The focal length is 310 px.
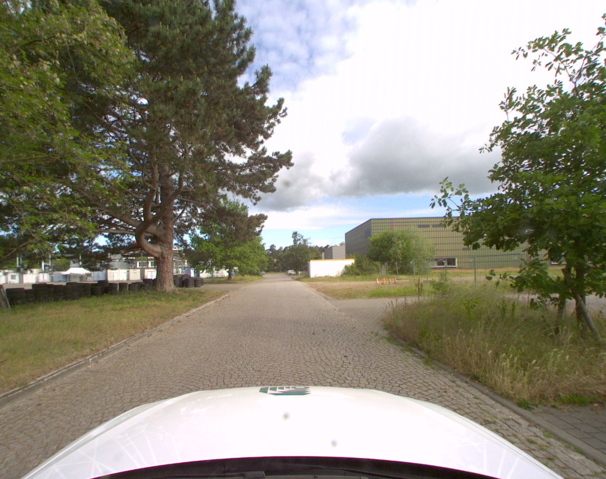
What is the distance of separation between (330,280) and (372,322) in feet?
92.5

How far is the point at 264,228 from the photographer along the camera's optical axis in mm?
22129

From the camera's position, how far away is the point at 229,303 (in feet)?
46.6

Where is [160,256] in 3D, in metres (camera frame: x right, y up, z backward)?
(-8.05, -0.95, -16.63)

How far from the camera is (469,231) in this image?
6.41 meters

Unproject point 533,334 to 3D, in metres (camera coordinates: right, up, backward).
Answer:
(3.85, -1.61, -5.34)

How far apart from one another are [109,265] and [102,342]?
17.4 metres

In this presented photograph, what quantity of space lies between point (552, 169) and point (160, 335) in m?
9.32

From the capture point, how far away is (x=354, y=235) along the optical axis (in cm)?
7092

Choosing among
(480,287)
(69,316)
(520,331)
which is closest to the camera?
(520,331)

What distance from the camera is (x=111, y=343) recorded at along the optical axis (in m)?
6.02

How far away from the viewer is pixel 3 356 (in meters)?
4.25

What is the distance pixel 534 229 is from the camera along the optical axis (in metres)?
5.66

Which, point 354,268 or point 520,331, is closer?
point 520,331

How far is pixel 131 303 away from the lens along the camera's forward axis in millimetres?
12159

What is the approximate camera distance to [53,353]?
4.89 meters

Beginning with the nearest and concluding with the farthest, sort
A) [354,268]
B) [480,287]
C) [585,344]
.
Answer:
[585,344] < [480,287] < [354,268]

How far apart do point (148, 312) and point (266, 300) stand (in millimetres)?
6655

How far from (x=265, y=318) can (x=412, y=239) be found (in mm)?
36858

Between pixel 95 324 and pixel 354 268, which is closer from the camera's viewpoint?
pixel 95 324

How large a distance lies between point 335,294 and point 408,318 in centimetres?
1105

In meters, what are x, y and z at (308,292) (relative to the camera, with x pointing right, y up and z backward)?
(0.31, -3.48, -19.88)
